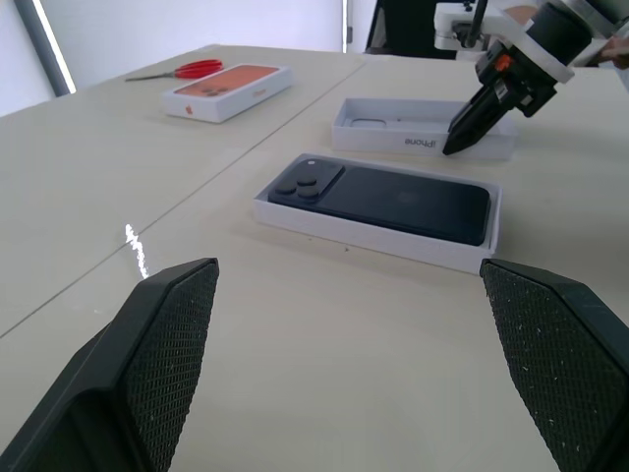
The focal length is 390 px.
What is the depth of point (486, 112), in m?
0.342
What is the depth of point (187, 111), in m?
0.493
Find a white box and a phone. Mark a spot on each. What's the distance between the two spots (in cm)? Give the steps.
White box: pixel (223, 93), depth ≈ 48.6 cm
Phone: pixel (380, 191), depth ≈ 29.8 cm
Gap across the image ≈ 22.0 cm
Depth gap = 48.6 − 29.8 = 18.8 cm
Straight-line distance = √(gap across the image² + depth gap²) = √(22.0² + 18.8²) = 28.9 cm
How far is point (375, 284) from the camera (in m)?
0.247
